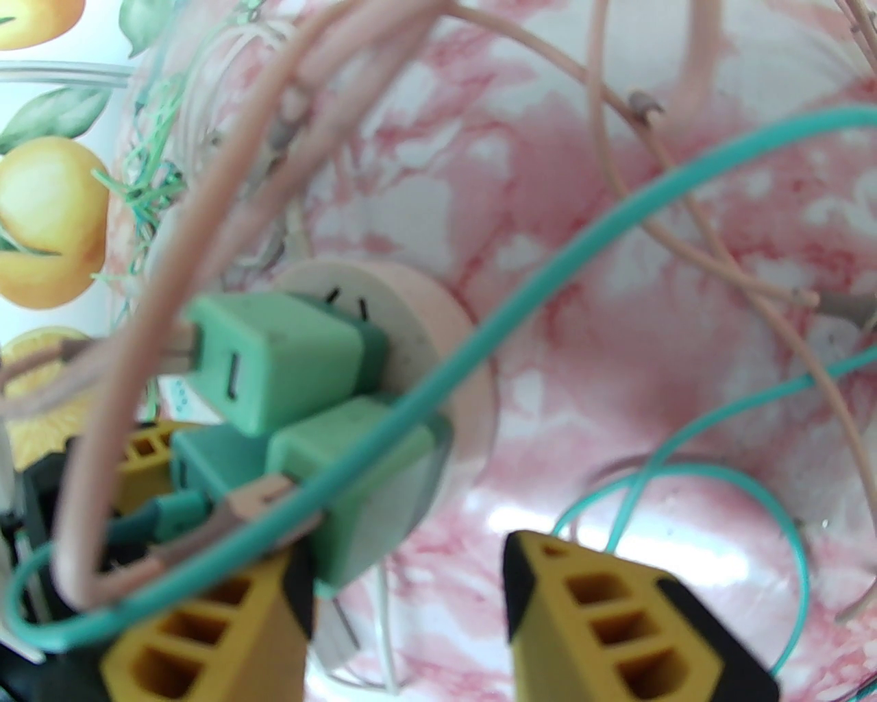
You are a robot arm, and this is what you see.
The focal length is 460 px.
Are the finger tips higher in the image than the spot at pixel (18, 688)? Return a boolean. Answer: True.
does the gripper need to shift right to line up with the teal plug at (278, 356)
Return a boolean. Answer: false
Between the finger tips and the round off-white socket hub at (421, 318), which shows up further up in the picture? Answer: The round off-white socket hub at (421, 318) is further up in the picture.
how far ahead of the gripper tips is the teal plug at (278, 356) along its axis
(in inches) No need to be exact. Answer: About 1 in.
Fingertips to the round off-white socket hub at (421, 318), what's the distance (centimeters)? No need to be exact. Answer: 6 cm in a straight line.
